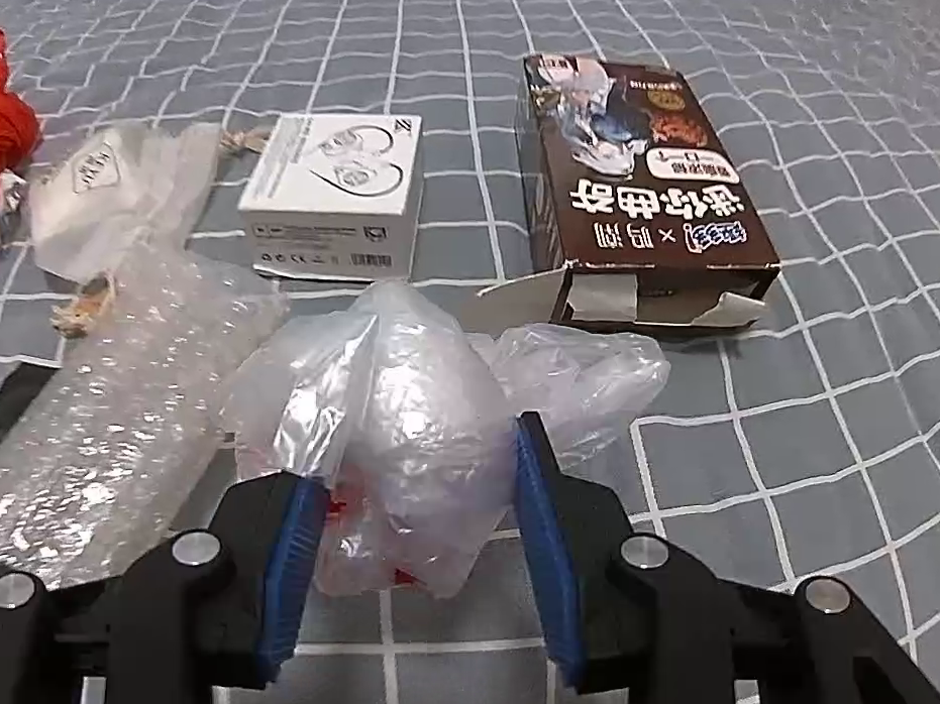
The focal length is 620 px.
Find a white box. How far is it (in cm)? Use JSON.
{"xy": [336, 200], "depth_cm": 24.9}
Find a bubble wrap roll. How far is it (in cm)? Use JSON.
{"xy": [109, 432], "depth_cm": 17.9}
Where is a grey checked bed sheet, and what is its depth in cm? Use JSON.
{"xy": [866, 331], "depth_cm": 24.7}
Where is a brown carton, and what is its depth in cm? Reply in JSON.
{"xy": [644, 200], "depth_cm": 24.0}
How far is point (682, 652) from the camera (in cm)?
5.5
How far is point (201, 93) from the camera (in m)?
0.39
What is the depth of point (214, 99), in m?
0.38
